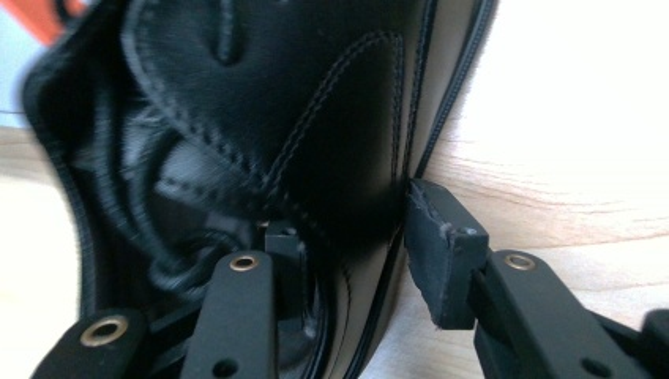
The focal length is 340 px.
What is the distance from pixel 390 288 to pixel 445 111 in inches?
2.91

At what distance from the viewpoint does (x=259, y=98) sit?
6.7 cm

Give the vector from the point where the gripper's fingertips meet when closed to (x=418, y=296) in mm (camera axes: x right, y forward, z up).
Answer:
(28, 36, -40)

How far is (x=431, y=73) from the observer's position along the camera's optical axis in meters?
0.090

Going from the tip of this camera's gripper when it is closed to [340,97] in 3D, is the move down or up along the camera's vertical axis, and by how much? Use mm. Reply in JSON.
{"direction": "up", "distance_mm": 27}

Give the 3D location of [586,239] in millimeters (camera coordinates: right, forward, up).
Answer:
(86, 116, -17)

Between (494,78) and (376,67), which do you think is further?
(494,78)

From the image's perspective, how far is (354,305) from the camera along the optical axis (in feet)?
0.294

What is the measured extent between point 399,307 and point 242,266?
0.099m

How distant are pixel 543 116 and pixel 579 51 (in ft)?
0.073

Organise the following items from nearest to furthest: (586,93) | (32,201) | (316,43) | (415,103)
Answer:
1. (316,43)
2. (415,103)
3. (586,93)
4. (32,201)

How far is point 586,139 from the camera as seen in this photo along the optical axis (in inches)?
4.46

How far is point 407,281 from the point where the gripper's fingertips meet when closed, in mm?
55

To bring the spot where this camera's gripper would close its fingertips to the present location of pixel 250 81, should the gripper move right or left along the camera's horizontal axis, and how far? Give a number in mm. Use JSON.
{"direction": "left", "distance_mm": 26}

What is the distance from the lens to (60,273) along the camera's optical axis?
25.8 centimetres

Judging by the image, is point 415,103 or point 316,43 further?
point 415,103

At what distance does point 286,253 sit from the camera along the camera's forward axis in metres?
0.078

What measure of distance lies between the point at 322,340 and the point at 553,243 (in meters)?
0.090

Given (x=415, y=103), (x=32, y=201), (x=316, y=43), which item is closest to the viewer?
(x=316, y=43)

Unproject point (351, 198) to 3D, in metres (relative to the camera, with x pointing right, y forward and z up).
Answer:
(0.004, 0.086, -0.002)

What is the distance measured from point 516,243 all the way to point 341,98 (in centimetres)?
8.9

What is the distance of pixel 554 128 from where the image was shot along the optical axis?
0.117 meters

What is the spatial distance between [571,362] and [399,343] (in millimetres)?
115

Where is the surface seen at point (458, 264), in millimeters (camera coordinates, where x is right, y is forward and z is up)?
(27, 73, -16)

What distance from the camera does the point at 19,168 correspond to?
269mm

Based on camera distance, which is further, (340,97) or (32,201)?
(32,201)

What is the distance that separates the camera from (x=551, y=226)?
0.394 ft
